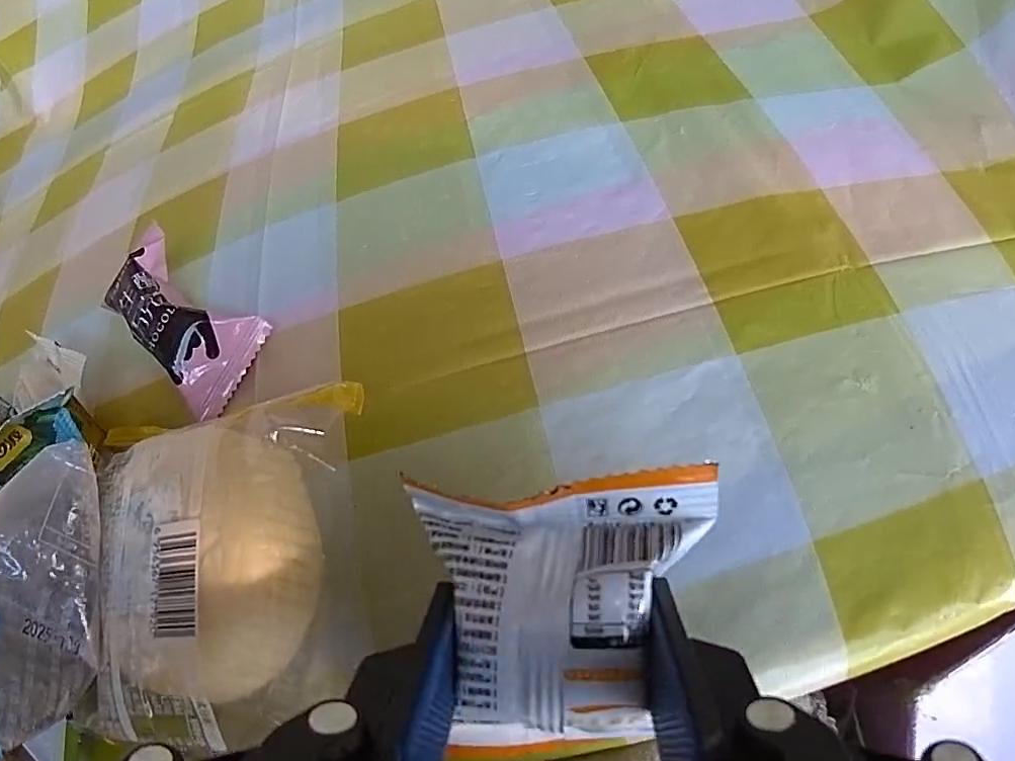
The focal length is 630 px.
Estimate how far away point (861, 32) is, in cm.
21.3
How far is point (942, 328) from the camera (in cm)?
16.2
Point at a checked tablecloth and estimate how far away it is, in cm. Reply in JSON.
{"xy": [659, 187], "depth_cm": 19.7}
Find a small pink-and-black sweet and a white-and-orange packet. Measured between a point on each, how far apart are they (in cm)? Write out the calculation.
Small pink-and-black sweet: at (181, 329), depth ≈ 17.4 cm
White-and-orange packet: at (558, 582), depth ≈ 11.6 cm
Difference in the image plane ≈ 13.7 cm
Depth difference = 17.4 - 11.6 = 5.8 cm
Straight-line distance = √(difference in the image plane² + depth difference²) = √(13.7² + 5.8²) = 14.9 cm
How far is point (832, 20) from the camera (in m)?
0.220
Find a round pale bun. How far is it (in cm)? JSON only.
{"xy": [232, 582], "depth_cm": 12.0}
